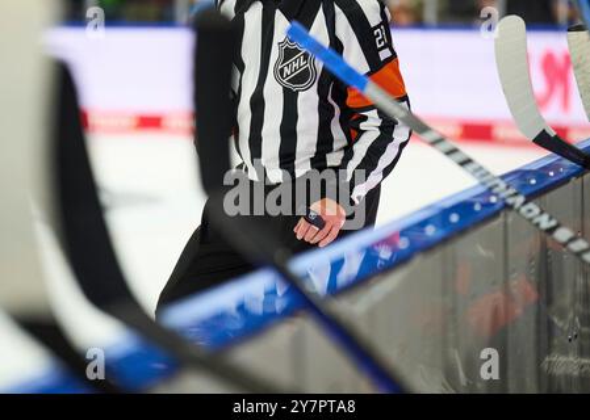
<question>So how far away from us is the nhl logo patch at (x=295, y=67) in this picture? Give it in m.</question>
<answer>Maybe 3.745 metres.</answer>
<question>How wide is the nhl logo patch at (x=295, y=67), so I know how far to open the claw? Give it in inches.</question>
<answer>3.9 inches wide.</answer>
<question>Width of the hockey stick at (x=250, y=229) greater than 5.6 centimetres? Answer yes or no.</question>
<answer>yes</answer>
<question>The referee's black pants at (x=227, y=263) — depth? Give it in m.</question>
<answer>3.610 metres or so.</answer>
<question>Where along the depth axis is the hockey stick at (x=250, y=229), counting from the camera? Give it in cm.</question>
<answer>Approximately 305.9 centimetres.</answer>
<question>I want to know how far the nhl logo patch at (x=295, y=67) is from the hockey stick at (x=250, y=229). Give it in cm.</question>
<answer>They're about 77.9 centimetres apart.</answer>
